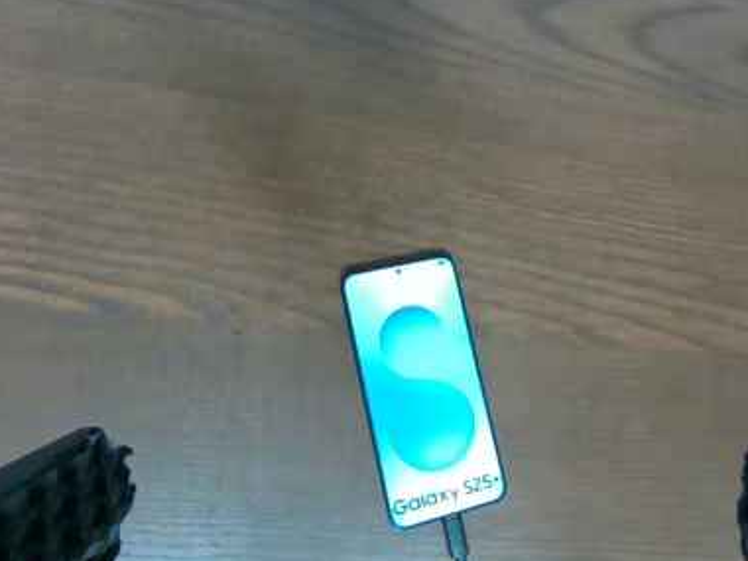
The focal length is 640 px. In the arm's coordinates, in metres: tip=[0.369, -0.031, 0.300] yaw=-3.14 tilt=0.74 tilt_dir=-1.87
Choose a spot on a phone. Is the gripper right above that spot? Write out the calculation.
Phone: pixel (441, 473)
Where the gripper would land: (303, 425)
Gap right in the image ≈ 0.084 m
Gap up in the image ≈ -0.027 m
Image right, in the arm's axes = (cos(yaw), sin(yaw)) = (cos(-3.14), sin(-3.14)) = (-1.000, -0.002)
Image up, in the arm's axes = (-sin(yaw), cos(yaw)) = (0.002, -1.000)
Move = gap right × image right + gap up × image up = 0.084 × (-1.000, -0.002) + (-0.027) × (0.002, -1.000) = (-0.084, 0.027) m
Target = tip + move = (0.369, -0.031) + (-0.084, 0.027) = (0.285, -0.004) m
Distance to move = √((-0.084)² + 0.027²) = 0.088 m
Lined up (within 0.02 m)? 0.088 ≥ 0.02, so no
